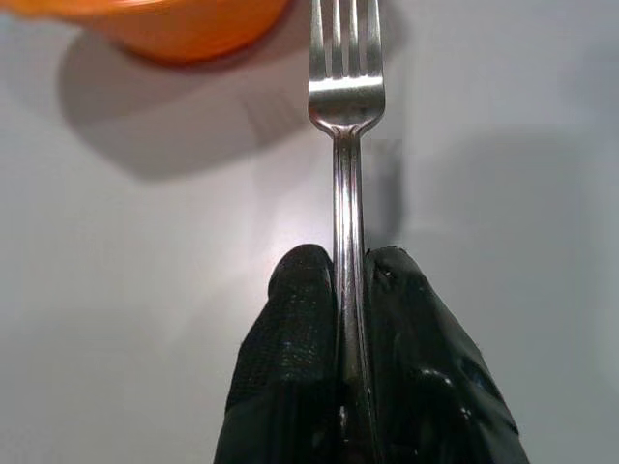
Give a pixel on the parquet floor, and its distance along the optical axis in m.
I don't see any parquet floor in this image.

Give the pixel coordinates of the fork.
(346,145)

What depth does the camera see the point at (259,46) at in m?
0.208 meters

